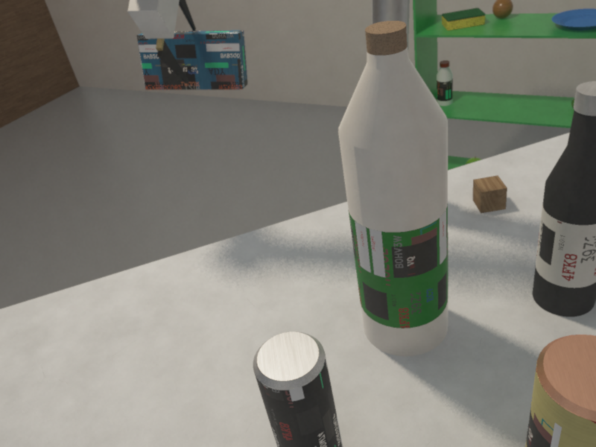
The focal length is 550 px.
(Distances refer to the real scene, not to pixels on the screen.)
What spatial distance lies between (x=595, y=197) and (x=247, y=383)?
14.40 inches

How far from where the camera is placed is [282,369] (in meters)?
0.383

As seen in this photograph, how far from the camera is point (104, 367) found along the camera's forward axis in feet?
1.957

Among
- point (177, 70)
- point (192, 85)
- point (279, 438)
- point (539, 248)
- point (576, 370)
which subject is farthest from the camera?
point (192, 85)

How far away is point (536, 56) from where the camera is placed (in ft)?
8.023

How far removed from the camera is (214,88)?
0.896 meters

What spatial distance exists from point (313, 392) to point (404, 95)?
0.740 ft

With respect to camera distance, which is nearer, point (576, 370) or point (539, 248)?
point (576, 370)

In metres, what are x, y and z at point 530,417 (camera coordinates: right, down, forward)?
(0.176, 0.147, 0.415)

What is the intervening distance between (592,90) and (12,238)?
2582 millimetres

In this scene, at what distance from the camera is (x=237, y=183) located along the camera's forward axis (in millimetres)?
2580

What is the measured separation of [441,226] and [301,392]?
191 mm

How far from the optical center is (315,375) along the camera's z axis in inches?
14.92

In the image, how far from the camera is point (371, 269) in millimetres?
494

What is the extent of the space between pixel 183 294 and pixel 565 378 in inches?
17.54

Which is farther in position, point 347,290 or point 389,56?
point 347,290

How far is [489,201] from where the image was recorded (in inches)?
27.72

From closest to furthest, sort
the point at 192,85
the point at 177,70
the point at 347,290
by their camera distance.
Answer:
the point at 347,290 → the point at 177,70 → the point at 192,85

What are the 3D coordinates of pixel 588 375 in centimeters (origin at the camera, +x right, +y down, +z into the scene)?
(19.6, 10.3, 36.8)

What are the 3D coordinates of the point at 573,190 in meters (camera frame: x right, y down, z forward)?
(0.240, -0.029, 0.475)

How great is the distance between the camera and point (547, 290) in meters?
0.547

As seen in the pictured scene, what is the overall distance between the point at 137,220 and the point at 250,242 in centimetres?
183.4

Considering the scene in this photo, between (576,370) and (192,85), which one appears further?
(192,85)
